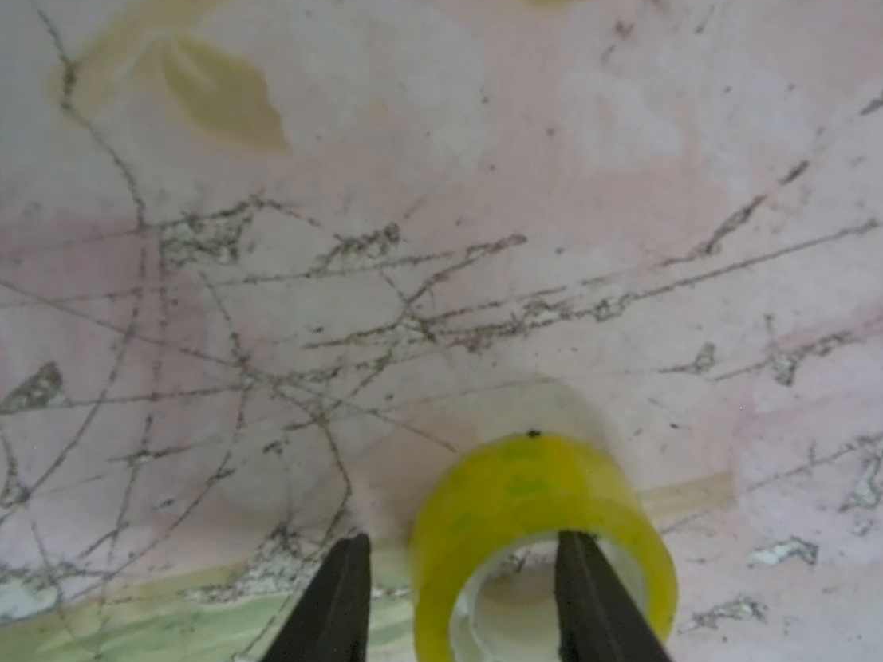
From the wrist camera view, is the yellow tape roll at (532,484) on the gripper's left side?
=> no
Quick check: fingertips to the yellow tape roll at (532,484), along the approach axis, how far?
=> around 0.6 centimeters
